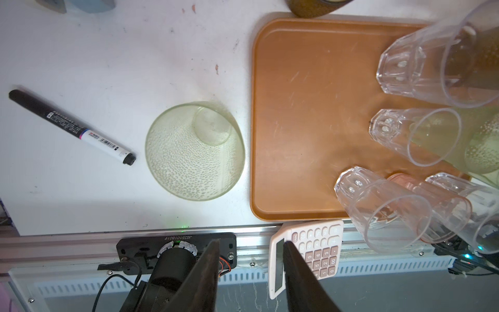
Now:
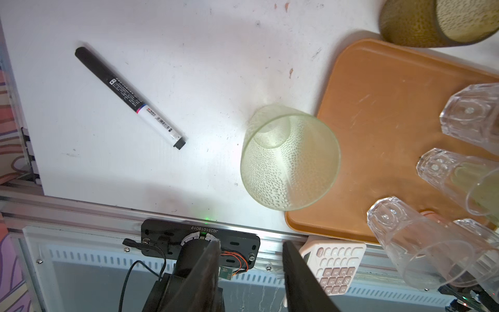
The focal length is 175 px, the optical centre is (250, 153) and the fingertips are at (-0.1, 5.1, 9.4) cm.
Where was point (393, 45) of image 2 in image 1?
[303, 19]
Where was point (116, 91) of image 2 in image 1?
[55, 123]
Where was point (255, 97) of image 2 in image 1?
[190, 99]
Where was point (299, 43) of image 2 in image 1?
[216, 39]
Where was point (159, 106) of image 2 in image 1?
[102, 129]
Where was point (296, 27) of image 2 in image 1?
[208, 25]
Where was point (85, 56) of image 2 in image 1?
[19, 97]
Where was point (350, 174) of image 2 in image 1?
[305, 153]
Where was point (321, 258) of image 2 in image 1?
[297, 243]
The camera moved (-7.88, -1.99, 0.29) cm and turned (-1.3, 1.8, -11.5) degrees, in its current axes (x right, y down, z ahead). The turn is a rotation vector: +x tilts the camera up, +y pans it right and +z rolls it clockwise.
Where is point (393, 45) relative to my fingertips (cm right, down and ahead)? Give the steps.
Same point in image 1: (303, 19)
Lens distortion: small
With the camera's turn undone = (303, 19) rotated by (1.3, -1.8, 11.5) degrees = (324, 27)
Disparity in x = 324 - 393 = -69 px
Pixels from centre = 324 - 250 = 74 px
Depth = (focal length * move right - pixels from centre * move ahead) / disparity = (175 * (-7.88) - 74 * 0.29) / (-69) = (-1379 - 21.46) / (-69) = -1400.46 / (-69) = 20.3 cm
Right of the camera ~ 16.6 cm
Down from the camera ~ -11.7 cm
Offset = (right, down, depth) - fingertips = (16.6, -11.7, 20.3) - (-0.1, 5.1, 9.4) = (16.7, -16.8, 10.9) cm
If I closed now, would that point be between the fingertips? no
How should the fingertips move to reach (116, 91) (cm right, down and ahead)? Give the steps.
Same point in image 1: (55, 123)
Lens distortion: small
With the camera's turn undone = (55, 123) rotated by (1.3, -1.8, 11.5) degrees = (52, 77)
Disparity in x = 52 - 116 = -64 px
Pixels from centre = 52 - 250 = -198 px
Depth = (focal length * move right - pixels from centre * move ahead) / disparity = (175 * (-7.88) - (-198) * 0.29) / (-64) = (-1379 - (-57.42)) / (-64) = -1321.58 / (-64) = 20.6 cm
Right of the camera ~ -15.8 cm
Down from the camera ~ -6.8 cm
Offset = (right, down, depth) - fingertips = (-15.8, -6.8, 20.6) - (-0.1, 5.1, 9.4) = (-15.7, -11.9, 11.2) cm
If I closed now, would that point be between the fingertips? no
